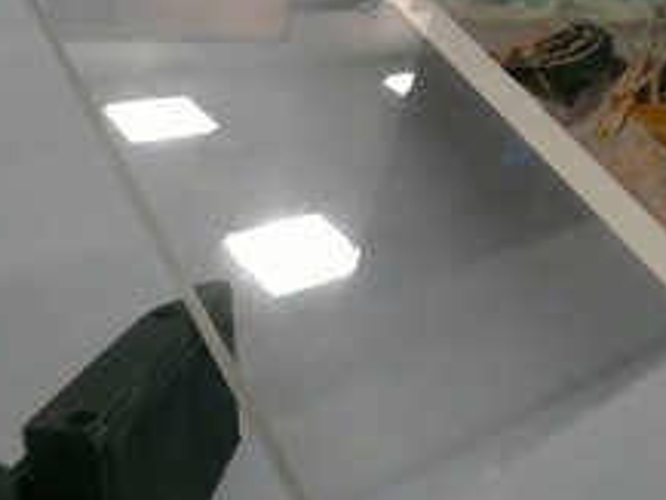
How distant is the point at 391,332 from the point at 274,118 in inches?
2.42

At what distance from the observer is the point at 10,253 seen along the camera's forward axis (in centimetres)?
13.3

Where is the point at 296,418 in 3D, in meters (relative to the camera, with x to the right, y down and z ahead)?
(-0.007, 0.034, 0.134)

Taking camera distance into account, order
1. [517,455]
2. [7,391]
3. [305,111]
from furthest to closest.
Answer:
[305,111], [517,455], [7,391]

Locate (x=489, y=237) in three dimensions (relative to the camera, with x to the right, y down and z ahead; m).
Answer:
(0.042, -0.003, 0.175)

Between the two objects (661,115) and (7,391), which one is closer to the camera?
(7,391)

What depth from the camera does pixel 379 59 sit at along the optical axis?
0.195m

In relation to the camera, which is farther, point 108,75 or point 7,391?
point 108,75

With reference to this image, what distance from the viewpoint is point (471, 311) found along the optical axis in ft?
0.529

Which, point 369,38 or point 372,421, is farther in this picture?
point 369,38

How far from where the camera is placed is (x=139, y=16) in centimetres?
17.2

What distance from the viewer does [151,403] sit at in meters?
0.070

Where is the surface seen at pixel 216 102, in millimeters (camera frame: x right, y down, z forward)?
(-27, -35, 167)

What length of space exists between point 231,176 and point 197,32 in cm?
4.3

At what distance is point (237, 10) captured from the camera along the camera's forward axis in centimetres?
18.5

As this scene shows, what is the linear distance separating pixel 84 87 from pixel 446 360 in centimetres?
10.1

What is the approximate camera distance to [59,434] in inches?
2.47

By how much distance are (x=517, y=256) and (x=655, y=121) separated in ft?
0.158

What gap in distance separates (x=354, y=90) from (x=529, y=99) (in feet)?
0.177

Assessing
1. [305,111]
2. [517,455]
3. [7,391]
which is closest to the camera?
[7,391]

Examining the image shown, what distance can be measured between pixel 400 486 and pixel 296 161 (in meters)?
0.080

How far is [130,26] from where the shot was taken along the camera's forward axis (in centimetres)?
17.0

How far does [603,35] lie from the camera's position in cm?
18.3
